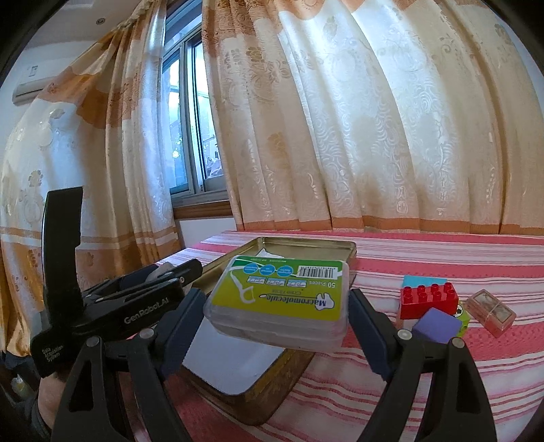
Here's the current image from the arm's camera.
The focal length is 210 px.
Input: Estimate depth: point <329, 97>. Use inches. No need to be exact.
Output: It's roughly 18 in from the lens.
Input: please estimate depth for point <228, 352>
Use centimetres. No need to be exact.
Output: Looks like 19 cm.
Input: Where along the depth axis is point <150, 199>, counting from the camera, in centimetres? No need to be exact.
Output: Roughly 83 cm.
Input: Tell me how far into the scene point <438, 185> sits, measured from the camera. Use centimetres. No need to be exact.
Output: Point <438, 185> sits about 38 cm away.
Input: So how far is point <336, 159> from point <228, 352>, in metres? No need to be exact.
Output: 0.46 m
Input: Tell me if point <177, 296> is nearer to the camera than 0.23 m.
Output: yes
